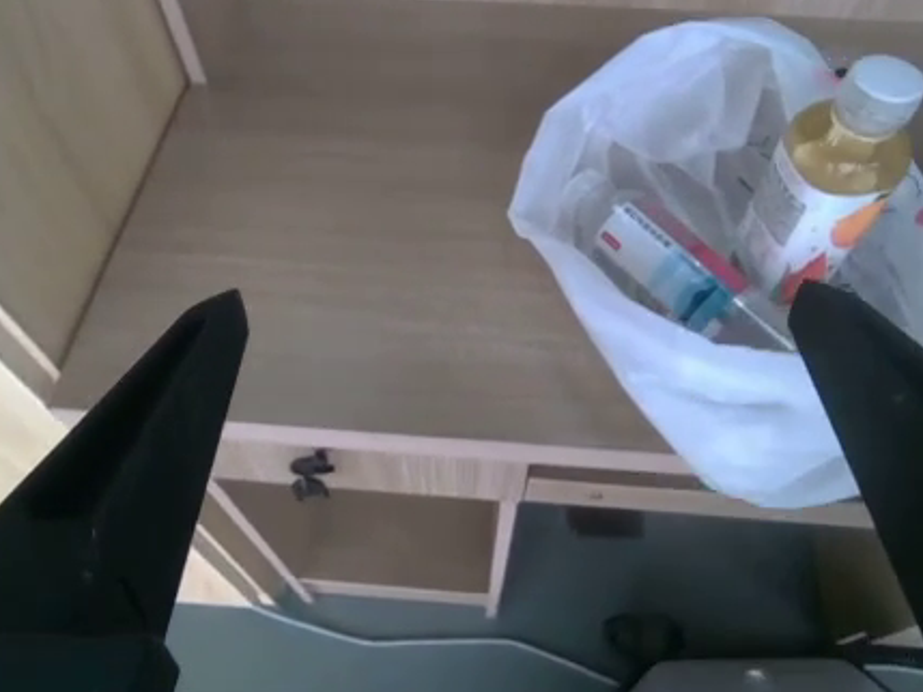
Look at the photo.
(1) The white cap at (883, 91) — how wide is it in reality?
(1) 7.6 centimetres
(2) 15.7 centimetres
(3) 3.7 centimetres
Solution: (3) 3.7 centimetres
